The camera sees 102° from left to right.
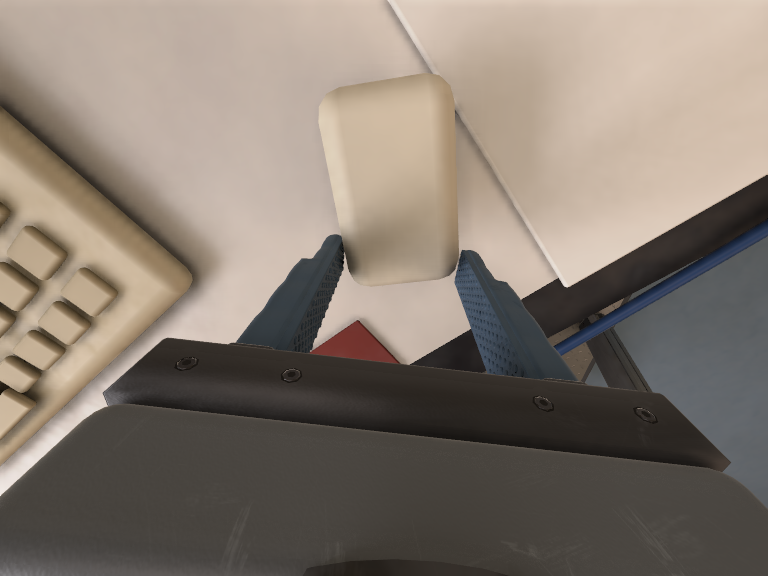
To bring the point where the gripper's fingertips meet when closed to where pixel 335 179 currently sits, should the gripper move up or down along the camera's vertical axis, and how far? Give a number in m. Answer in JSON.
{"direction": "up", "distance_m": 0.039}

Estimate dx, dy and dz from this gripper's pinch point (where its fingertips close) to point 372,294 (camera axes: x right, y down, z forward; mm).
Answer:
(-21, 24, 61)

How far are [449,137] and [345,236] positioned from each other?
0.247ft

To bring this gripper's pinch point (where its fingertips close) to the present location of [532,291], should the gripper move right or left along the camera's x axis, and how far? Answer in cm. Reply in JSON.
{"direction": "right", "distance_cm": 11.2}

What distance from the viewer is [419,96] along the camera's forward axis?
145 mm

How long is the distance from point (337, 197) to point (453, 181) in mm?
63

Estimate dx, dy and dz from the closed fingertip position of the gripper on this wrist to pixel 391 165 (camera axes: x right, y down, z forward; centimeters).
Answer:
(-0.7, -4.3, -4.9)

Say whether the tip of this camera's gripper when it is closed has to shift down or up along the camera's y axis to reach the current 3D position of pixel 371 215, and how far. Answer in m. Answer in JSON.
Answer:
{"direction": "up", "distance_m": 0.021}

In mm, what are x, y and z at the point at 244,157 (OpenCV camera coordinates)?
(-99, -93, 222)

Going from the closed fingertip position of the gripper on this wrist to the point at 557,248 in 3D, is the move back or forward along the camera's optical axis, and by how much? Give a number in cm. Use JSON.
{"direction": "forward", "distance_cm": 3.0}

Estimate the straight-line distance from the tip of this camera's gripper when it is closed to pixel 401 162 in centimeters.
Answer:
6.7

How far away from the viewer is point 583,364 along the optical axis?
0.975m

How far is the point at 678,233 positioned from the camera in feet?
0.769

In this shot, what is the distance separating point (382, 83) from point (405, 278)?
0.329 feet

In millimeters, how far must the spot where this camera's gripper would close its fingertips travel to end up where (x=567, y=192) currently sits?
127

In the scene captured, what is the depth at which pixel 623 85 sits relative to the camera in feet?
0.621

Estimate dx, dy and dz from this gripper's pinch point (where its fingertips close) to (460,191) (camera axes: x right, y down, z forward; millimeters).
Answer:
(44, -51, 20)

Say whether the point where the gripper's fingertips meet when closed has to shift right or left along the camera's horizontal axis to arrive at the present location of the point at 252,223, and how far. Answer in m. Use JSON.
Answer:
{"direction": "left", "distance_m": 0.114}

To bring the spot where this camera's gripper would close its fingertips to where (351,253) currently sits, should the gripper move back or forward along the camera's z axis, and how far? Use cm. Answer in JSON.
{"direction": "back", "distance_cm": 2.4}

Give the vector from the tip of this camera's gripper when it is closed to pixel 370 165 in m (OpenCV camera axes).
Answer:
(-0.018, -0.043, -0.049)
